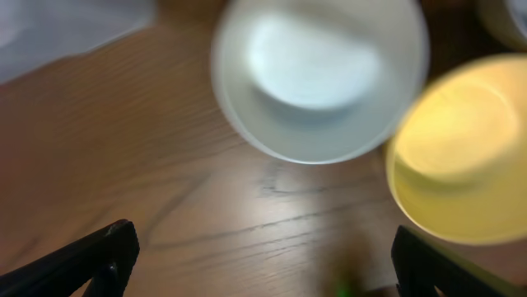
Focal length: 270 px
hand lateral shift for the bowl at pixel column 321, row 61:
Right: 1.7 inches.
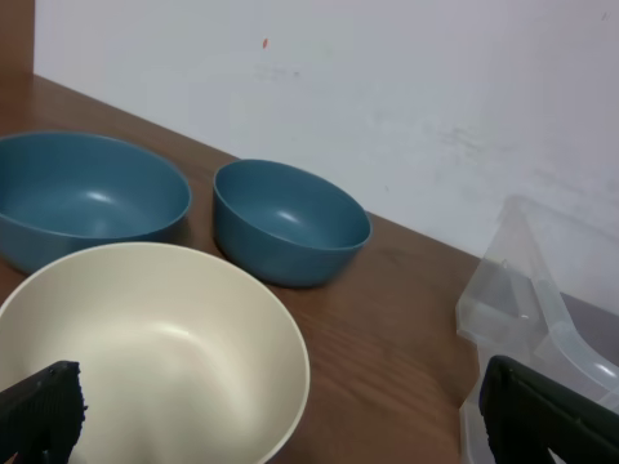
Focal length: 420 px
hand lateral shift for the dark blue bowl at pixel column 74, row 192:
Left: 7.7 inches.
